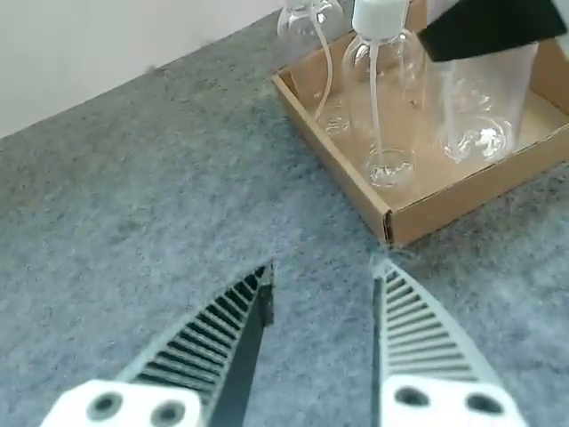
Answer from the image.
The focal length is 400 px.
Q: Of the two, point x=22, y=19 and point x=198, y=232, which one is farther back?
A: Point x=22, y=19
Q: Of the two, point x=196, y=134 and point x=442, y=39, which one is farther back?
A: Point x=196, y=134
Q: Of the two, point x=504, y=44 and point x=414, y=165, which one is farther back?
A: Point x=414, y=165
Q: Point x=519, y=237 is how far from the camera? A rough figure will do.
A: About 22cm
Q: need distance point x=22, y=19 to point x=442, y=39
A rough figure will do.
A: About 38cm
